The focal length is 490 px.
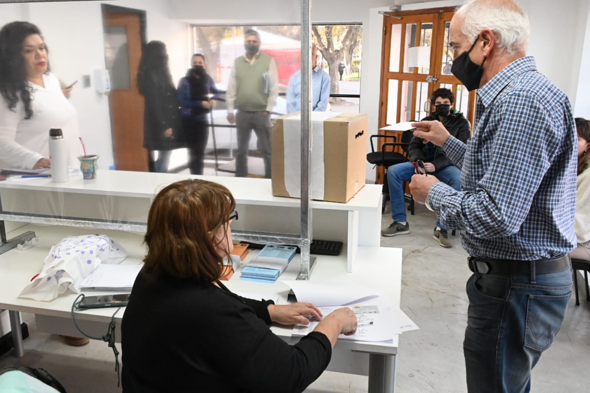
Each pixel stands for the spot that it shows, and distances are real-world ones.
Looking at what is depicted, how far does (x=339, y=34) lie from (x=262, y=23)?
6041mm

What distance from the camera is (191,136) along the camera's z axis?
6.32ft

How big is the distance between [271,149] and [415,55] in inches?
157

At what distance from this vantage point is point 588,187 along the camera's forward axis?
2.55 metres

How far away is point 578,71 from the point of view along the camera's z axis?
13.3 ft

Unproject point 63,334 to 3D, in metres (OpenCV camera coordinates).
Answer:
(-1.04, 0.62, 2.24)

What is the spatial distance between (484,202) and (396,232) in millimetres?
3393

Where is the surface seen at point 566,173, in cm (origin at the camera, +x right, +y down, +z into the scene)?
(67, -6, 120)

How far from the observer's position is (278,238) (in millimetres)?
1879

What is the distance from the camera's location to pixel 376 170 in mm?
6199

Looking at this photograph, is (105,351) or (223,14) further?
(105,351)

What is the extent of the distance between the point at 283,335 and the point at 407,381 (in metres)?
1.18

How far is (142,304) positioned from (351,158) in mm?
986

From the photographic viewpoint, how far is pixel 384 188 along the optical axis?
541 centimetres

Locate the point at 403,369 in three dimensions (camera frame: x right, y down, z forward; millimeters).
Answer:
(546, 870, 2484)

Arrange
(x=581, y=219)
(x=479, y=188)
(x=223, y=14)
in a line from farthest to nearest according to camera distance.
1. (x=581, y=219)
2. (x=223, y=14)
3. (x=479, y=188)

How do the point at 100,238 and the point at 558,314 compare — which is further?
the point at 100,238

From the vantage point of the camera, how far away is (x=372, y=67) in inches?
236

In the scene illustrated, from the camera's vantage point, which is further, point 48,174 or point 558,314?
point 48,174

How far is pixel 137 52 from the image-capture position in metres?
1.88

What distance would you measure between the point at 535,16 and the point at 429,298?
2.88m

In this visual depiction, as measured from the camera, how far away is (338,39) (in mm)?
7460

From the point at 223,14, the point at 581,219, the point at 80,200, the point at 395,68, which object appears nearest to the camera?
the point at 223,14
